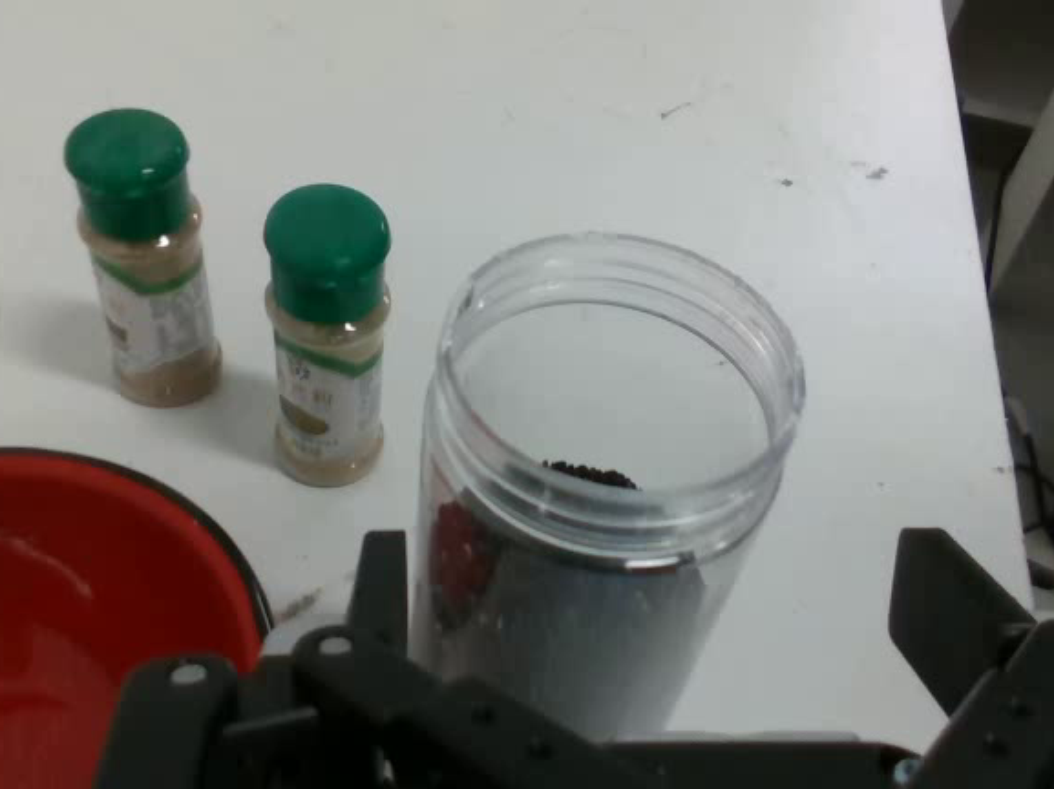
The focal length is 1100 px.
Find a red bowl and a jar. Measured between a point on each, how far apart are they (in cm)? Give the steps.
Red bowl: at (46, 570), depth ≈ 31.8 cm
Jar: at (139, 218), depth ≈ 33.6 cm
Difference across the image ≈ 10.7 cm
Depth difference = 33.6 - 31.8 = 1.8 cm
Distance = √(difference across the image² + depth difference²) = √(10.7² + 1.8²) = 10.9 cm
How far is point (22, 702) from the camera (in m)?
0.32
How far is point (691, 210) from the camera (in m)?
0.50
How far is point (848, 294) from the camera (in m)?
0.47
